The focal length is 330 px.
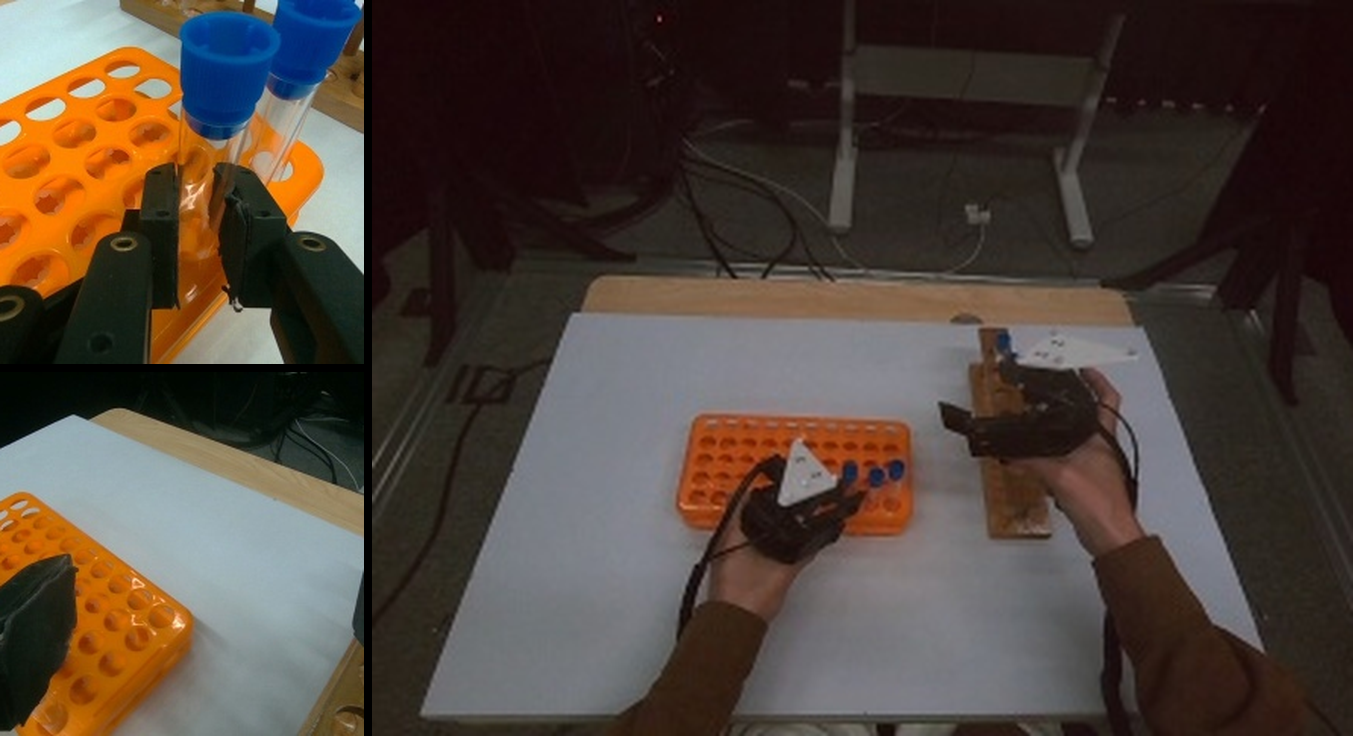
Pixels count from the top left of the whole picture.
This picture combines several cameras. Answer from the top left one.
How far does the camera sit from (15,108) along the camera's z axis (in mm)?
142

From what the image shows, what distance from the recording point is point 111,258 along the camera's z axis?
65mm

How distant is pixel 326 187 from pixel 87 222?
13.6cm

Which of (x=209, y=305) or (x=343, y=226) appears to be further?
(x=343, y=226)

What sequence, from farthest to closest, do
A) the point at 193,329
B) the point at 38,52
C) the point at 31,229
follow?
the point at 38,52 > the point at 31,229 > the point at 193,329

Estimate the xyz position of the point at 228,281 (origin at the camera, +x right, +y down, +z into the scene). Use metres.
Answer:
(0.012, 0.026, 0.085)

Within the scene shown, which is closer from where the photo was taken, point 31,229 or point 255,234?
point 255,234

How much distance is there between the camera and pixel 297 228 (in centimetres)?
17.0

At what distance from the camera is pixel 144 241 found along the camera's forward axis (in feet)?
0.229

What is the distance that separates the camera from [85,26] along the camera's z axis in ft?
0.935

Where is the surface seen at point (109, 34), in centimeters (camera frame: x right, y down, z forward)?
(-6.2, -12.7, 27.9)

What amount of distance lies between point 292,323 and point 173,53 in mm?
238

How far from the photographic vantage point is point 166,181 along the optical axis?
0.279ft

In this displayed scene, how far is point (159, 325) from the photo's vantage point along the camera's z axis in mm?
79

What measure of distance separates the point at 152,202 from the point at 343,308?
0.044 meters

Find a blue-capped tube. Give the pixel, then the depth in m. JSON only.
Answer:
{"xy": [222, 98], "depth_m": 0.049}

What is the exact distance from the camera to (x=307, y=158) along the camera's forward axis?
0.438ft

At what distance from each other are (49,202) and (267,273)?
3.19 inches
